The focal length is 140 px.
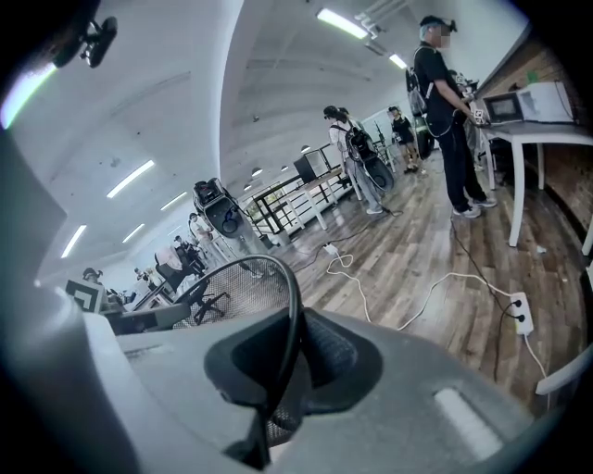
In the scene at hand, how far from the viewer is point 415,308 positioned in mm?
612

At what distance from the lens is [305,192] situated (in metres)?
2.057

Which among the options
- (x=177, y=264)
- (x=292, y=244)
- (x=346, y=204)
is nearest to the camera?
(x=177, y=264)

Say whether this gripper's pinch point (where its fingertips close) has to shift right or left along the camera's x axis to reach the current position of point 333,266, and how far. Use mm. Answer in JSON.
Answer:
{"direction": "right", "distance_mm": 360}

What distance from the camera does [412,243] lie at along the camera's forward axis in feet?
3.404

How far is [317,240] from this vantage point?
6.821 ft

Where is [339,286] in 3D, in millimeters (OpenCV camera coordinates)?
(344, 409, 1098)

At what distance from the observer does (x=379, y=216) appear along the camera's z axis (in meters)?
1.745

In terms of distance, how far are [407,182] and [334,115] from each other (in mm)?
1917

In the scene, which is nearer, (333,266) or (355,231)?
(333,266)

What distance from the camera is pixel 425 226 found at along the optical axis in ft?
3.573

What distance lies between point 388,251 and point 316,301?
2.546 ft

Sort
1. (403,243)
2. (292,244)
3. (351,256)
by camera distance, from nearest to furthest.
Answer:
(403,243)
(351,256)
(292,244)

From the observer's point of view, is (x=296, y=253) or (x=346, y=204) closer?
(x=296, y=253)

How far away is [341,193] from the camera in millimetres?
3453

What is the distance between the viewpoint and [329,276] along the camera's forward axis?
1.268 metres

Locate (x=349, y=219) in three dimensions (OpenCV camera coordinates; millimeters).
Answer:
(820, -274, 2133)

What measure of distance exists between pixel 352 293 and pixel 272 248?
2025 millimetres

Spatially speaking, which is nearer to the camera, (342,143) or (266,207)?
(342,143)

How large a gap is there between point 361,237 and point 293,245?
1167 millimetres

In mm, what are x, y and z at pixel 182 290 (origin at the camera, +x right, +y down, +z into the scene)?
(-1486, 687, 1449)

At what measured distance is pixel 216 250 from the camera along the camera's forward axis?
3319 mm

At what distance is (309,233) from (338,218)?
0.570 metres

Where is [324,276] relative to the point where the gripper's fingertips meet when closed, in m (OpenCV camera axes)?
(0.264, 0.325, 1.199)

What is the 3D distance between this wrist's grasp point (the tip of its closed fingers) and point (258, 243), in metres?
1.735

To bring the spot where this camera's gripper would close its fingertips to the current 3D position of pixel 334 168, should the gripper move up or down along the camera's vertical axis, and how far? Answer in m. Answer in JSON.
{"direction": "up", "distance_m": 1.317}

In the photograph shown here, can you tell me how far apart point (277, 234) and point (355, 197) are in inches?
76.49
